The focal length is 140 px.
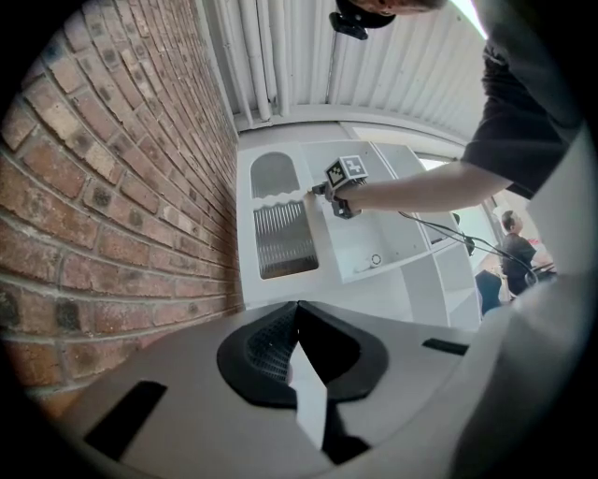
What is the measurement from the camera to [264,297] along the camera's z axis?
0.38 metres

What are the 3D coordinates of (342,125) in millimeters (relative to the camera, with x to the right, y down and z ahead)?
(462, -1151, 1216)

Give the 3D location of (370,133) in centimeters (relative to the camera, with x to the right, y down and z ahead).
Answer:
(83.5, -118.7, 131.0)

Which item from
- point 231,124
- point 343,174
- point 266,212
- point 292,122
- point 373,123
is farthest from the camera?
point 373,123

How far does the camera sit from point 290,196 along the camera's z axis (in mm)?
488

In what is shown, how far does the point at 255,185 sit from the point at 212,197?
0.20 metres

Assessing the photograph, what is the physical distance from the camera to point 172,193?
11.60 inches

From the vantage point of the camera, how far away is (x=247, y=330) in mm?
65

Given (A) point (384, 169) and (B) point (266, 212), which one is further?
(A) point (384, 169)

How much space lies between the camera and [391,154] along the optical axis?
2.378 feet

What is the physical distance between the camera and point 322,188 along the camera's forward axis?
40.7cm

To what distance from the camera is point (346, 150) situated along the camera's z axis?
2.223ft

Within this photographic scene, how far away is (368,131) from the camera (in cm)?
128.2

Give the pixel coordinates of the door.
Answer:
(285, 239)

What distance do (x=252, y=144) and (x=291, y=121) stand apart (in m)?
0.46

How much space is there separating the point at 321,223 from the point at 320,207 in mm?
60

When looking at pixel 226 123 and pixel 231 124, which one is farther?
pixel 231 124

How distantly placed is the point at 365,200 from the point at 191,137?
62.0cm
